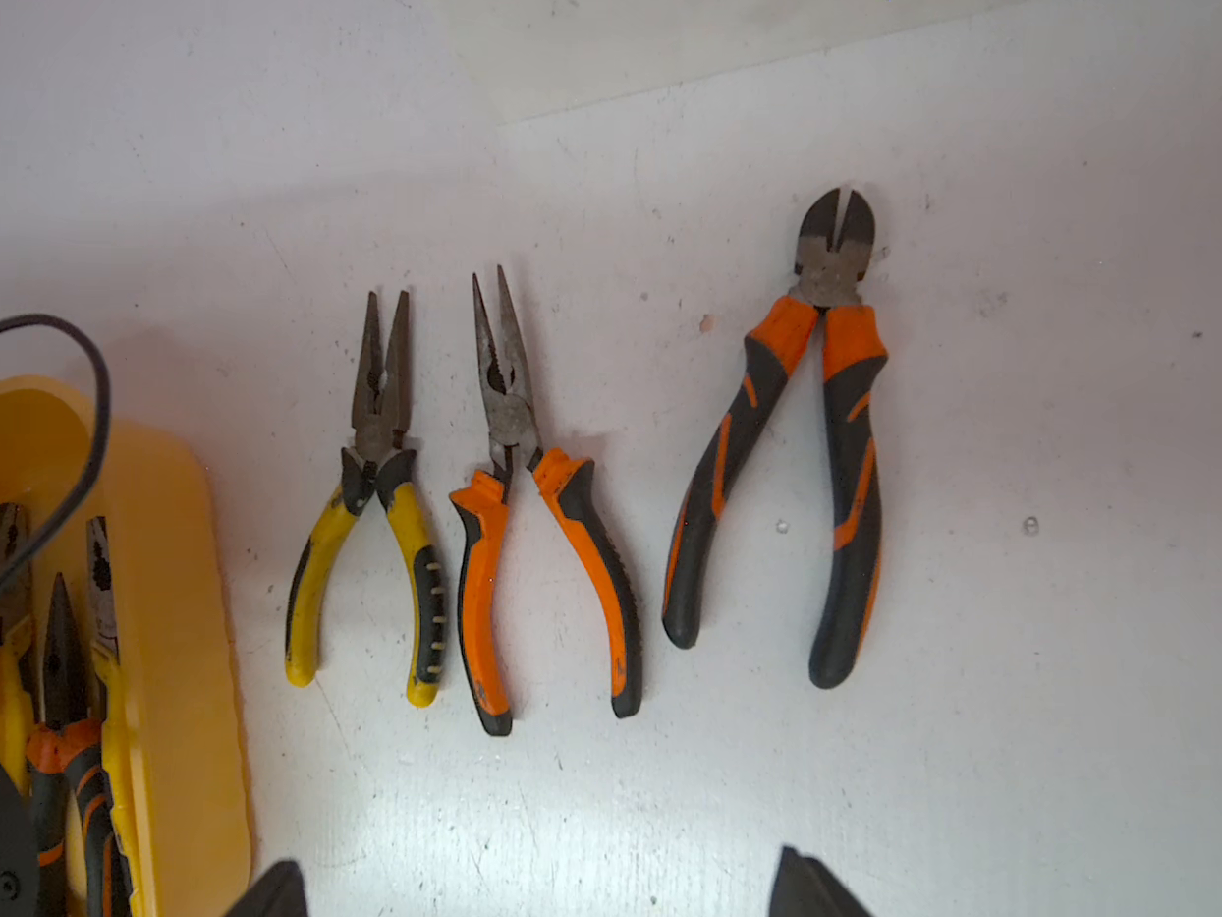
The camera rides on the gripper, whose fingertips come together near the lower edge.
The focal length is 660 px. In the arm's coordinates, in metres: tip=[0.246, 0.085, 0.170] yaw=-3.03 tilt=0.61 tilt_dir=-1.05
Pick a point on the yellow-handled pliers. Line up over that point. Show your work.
Yellow-handled pliers: at (376, 465)
Where the gripper would land: (676, 705)
Offset right in the picture ~ -0.125 m
Offset up in the picture ~ 0.089 m
Picture right, in the arm's axes = (cos(yaw), sin(yaw)) = (cos(-3.03), sin(-3.03)) = (-0.994, -0.111)
Picture up, in the arm's axes = (-sin(yaw), cos(yaw)) = (0.111, -0.994)
Move = offset right * picture right + offset up * picture up = -0.125 * (-0.994, -0.111) + 0.089 * (0.111, -0.994) = (0.134, -0.075) m
Target = tip + move = (0.246, 0.085) + (0.134, -0.075) = (0.380, 0.010) m
Length of the move = sqrt(0.134**2 + (-0.075)**2) = 0.154 m
Lined up already (within 0.02 m)? 0.154 >= 0.02, so no
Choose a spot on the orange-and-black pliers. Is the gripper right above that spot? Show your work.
Orange-and-black pliers: at (834, 244)
Where the gripper would land: (676, 705)
Offset right in the picture ~ 0.059 m
Offset up in the picture ~ 0.155 m
Picture right, in the arm's axes = (cos(yaw), sin(yaw)) = (cos(-3.03), sin(-3.03)) = (-0.994, -0.111)
Picture up, in the arm's axes = (-sin(yaw), cos(yaw)) = (0.111, -0.994)
Move = offset right * picture right + offset up * picture up = 0.059 * (-0.994, -0.111) + 0.155 * (0.111, -0.994) = (-0.041, -0.161) m
Target = tip + move = (0.246, 0.085) + (-0.041, -0.161) = (0.205, -0.076) m
Length of the move = sqrt((-0.041)**2 + (-0.161)**2) = 0.166 m
Lined up (within 0.02 m)? 0.166 >= 0.02, so no
